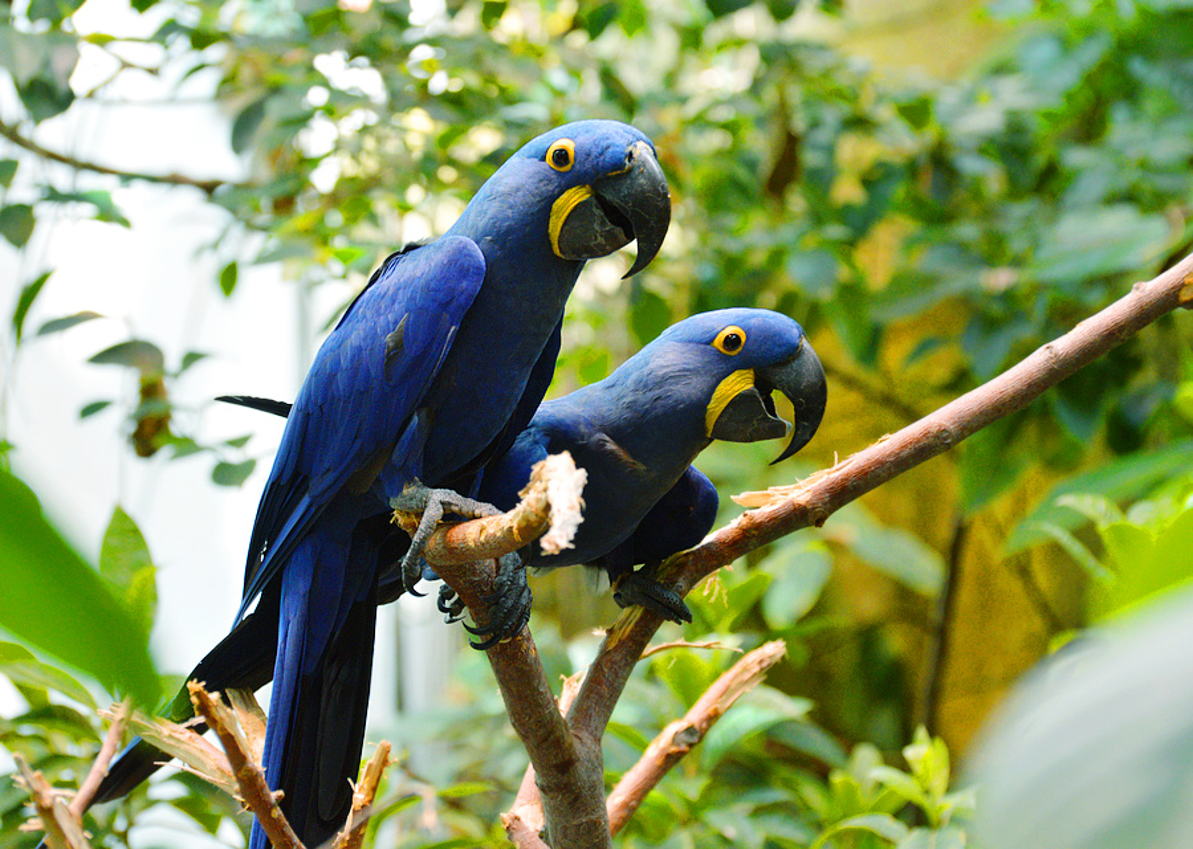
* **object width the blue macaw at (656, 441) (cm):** 22.1
